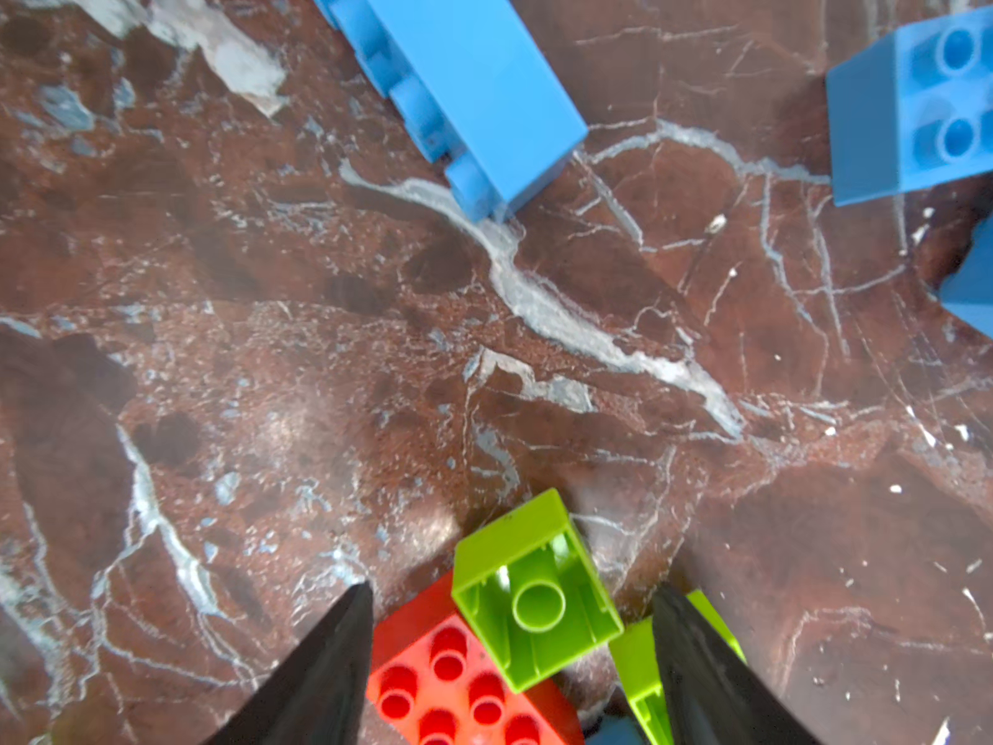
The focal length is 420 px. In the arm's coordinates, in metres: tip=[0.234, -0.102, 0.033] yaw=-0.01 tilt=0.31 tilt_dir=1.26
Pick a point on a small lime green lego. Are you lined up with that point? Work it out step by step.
Small lime green lego: pixel (527, 591)
Going straight down, the gripper lands at: (504, 588)
Error right in the image ≈ 0.007 m
Error up in the image ≈ -0.005 m
Image right, in the arm's axes = (cos(yaw), sin(yaw)) = (cos(-0.01), sin(-0.01)) = (1.000, -0.010)
Image up, in the arm's axes = (-sin(yaw), cos(yaw)) = (0.010, 1.000)
Move = error right × image right + error up × image up = 0.007 × (1.000, -0.010) + (-0.005) × (0.010, 1.000) = (0.007, -0.005) m
Target = tip + move = (0.234, -0.102) + (0.007, -0.005) = (0.241, -0.107) m
Length of the move = √(0.007² + (-0.005)²) = 0.009 m
Lined up (within 0.02 m)? 0.009 < 0.02, so yes
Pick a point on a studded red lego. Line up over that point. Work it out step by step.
Studded red lego: pixel (440, 694)
Going straight down, the gripper lands at: (504, 588)
Error right in the image ≈ -0.016 m
Error up in the image ≈ -0.030 m
Image right, in the arm's axes = (cos(yaw), sin(yaw)) = (cos(-0.01), sin(-0.01)) = (1.000, -0.010)
Image up, in the arm's axes = (-sin(yaw), cos(yaw)) = (0.010, 1.000)
Move = error right × image right + error up × image up = -0.016 × (1.000, -0.010) + (-0.030) × (0.010, 1.000) = (-0.016, -0.030) m
Target = tip + move = (0.234, -0.102) + (-0.016, -0.030) = (0.218, -0.132) m
Length of the move = √((-0.016)² + (-0.030)²) = 0.034 m
Lined up before moving (within 0.02 m)? 0.034 ≥ 0.02, so no
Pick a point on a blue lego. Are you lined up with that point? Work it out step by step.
Blue lego: pixel (979, 91)
Going straight down, the gripper lands at: (504, 588)
Error right in the image ≈ 0.106 m
Error up in the image ≈ 0.107 m
Image right, in the arm's axes = (cos(yaw), sin(yaw)) = (cos(-0.01), sin(-0.01)) = (1.000, -0.010)
Image up, in the arm's axes = (-sin(yaw), cos(yaw)) = (0.010, 1.000)
Move = error right × image right + error up × image up = 0.106 × (1.000, -0.010) + 0.107 × (0.010, 1.000) = (0.107, 0.106) m
Target = tip + move = (0.234, -0.102) + (0.107, 0.106) = (0.341, 0.004) m
Length of the move = √(0.107² + 0.106²) = 0.151 m
Lined up (within 0.02 m)? 0.151 ≥ 0.02, so no
